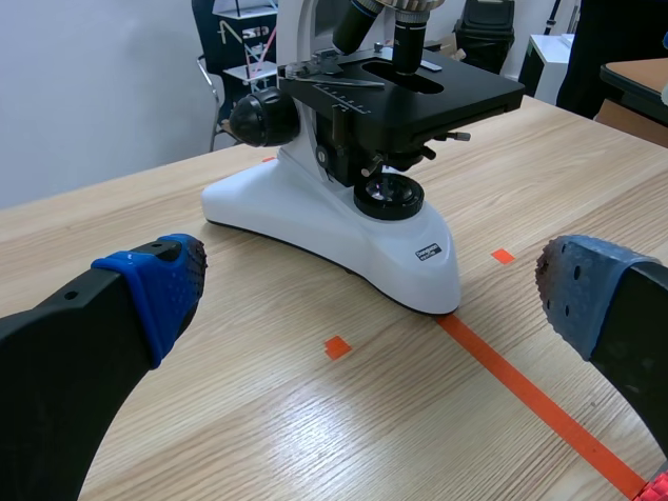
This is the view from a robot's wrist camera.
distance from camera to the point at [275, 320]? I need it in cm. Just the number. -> 37.3
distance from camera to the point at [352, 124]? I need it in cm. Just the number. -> 27.8
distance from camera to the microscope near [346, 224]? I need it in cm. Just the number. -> 38.0
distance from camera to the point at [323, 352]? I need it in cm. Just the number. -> 34.7
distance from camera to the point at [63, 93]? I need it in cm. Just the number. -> 125.1
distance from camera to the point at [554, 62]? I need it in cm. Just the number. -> 147.5
